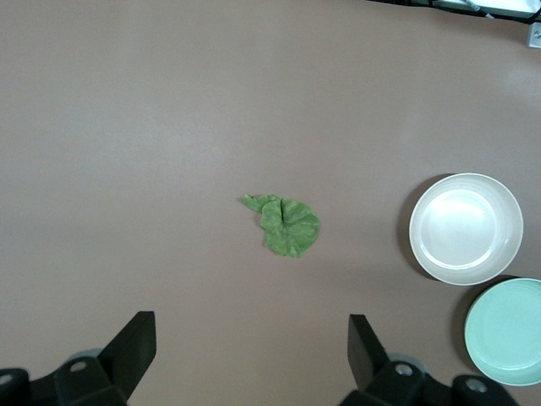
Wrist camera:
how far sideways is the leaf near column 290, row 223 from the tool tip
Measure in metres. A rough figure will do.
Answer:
0.04 metres to the right
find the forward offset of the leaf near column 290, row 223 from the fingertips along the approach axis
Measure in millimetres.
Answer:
416 millimetres
